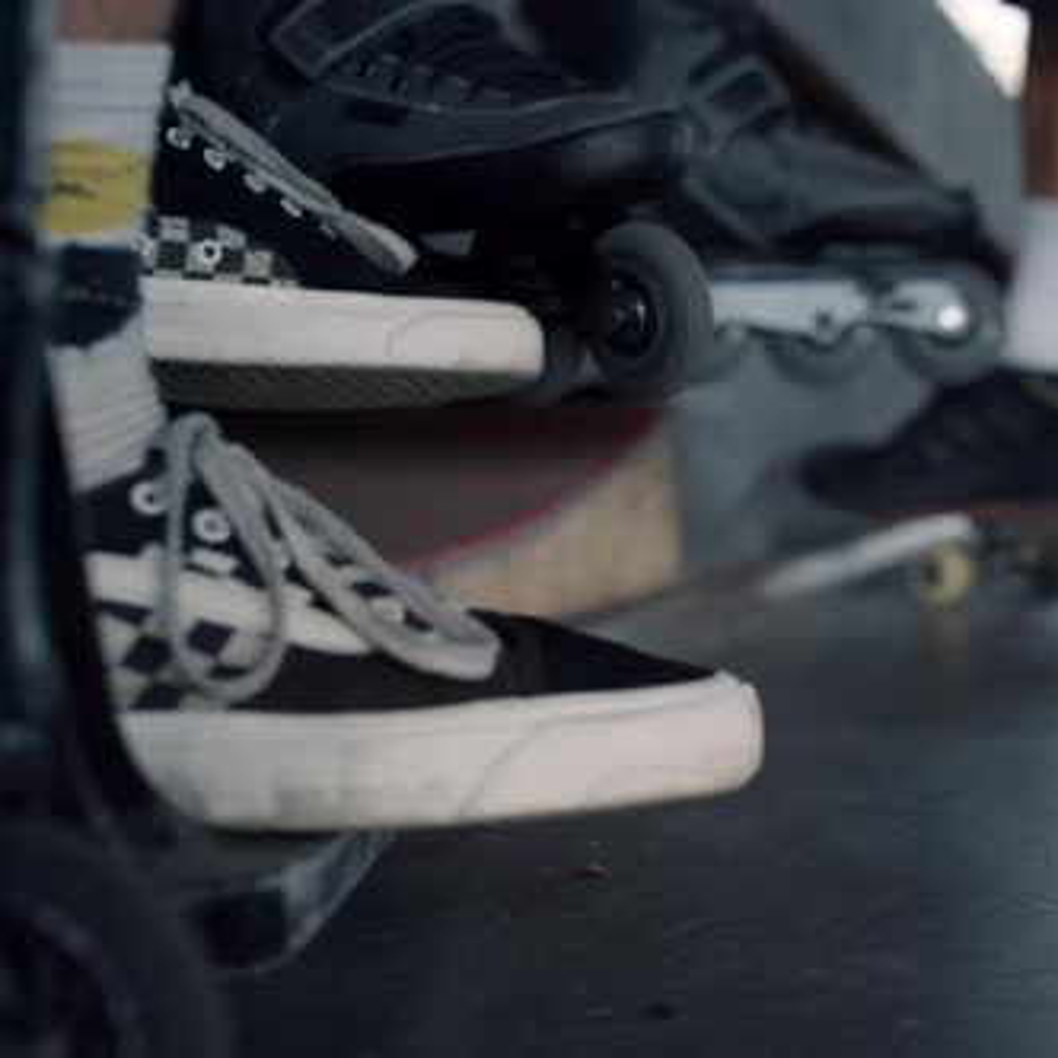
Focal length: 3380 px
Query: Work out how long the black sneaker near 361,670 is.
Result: 28 cm
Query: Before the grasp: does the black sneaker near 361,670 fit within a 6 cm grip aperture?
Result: no
